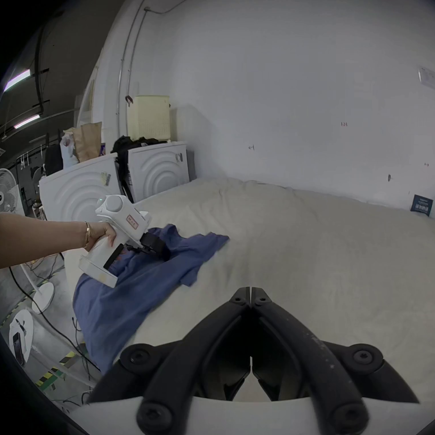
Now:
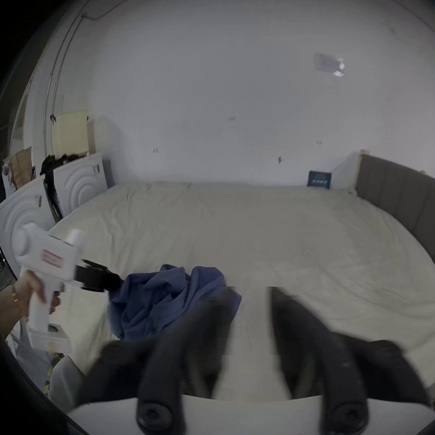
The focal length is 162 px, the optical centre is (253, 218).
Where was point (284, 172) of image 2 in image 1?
[391, 192]
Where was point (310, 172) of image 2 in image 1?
[415, 196]
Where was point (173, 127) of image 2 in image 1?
[275, 125]
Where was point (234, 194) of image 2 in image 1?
[350, 210]
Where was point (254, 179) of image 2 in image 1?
[360, 195]
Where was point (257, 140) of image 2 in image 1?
[368, 153]
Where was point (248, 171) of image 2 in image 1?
[355, 186]
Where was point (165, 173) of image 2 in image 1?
[260, 173]
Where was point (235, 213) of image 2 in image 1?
[365, 236]
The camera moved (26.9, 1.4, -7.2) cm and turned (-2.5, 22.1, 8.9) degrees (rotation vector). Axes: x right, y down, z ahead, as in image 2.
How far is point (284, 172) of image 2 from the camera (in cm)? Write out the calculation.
Same point in image 1: (391, 192)
Lens distortion: too large to triangulate
Depth ≈ 111.4 cm
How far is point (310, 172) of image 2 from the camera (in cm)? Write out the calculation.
Same point in image 1: (415, 196)
Lens distortion: too large to triangulate
Depth ≈ 109.9 cm
